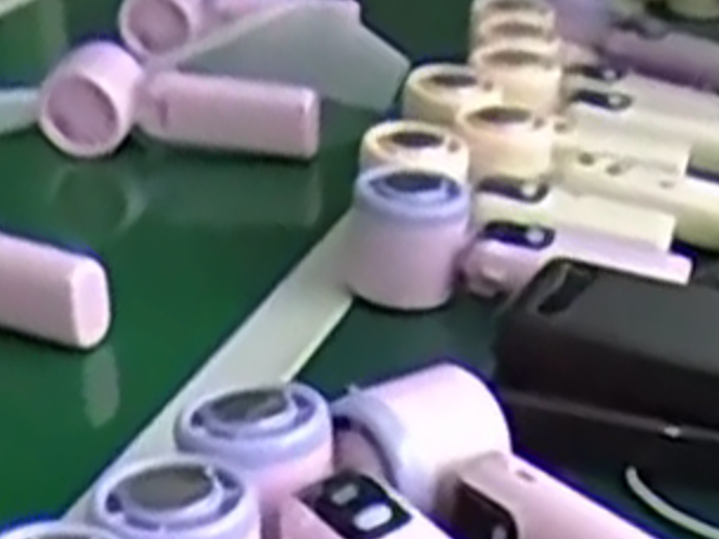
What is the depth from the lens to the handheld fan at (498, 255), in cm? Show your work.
Edge pixels: (343, 263), (691, 263)
Real size across the line of sight ~ 17.4 cm
Apparent size = 691 - 343 = 348 px
Focal length ~ 1550 px
Distance = focal length * real size / apparent size = 1550 * 17.4 / 348 = 77.5 cm
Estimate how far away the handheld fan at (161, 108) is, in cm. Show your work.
Edge pixels: (38, 99), (320, 101)
Real size across the line of sight ~ 18.0 cm
Apparent size = sqrt((320 - 38)**2 + (101 - 99)**2) = 282 px
Distance = focal length * real size / apparent size = 1550 * 18.0 / 282 = 98.9 cm
